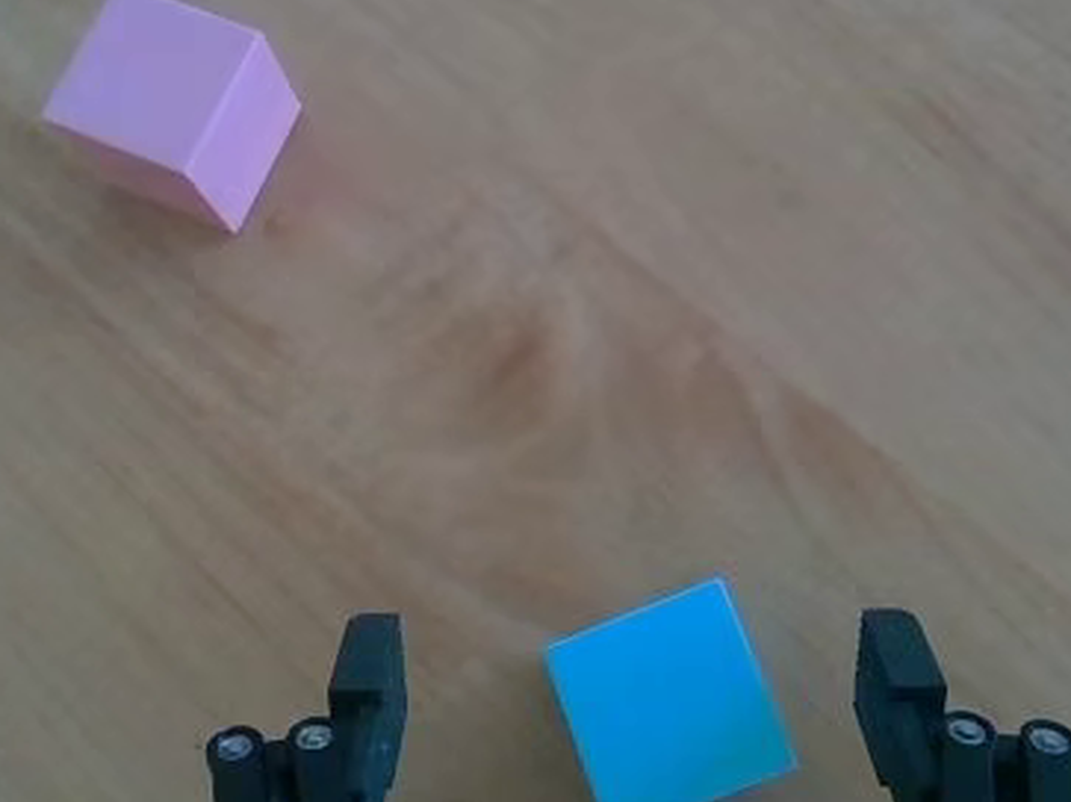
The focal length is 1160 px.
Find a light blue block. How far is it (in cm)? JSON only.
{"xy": [668, 706], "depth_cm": 17.5}
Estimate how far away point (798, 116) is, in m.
0.234
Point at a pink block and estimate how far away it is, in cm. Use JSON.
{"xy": [175, 104], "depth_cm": 20.4}
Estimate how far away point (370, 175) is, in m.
0.233
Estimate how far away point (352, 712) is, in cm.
15.2
